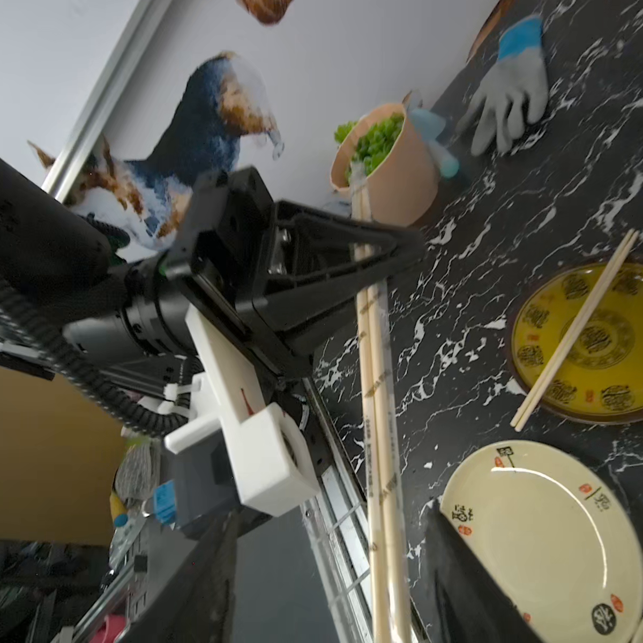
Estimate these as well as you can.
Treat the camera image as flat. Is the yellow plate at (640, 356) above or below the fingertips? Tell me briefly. The yellow plate at (640, 356) appears above the fingertips in the camera image.
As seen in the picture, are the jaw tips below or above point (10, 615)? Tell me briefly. The jaw tips appear above point (10, 615) in the picture.
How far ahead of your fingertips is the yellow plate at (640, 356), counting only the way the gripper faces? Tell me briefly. 197 mm more.
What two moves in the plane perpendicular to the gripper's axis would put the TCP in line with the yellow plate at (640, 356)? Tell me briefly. You'd move 250 mm right and 66 mm down.
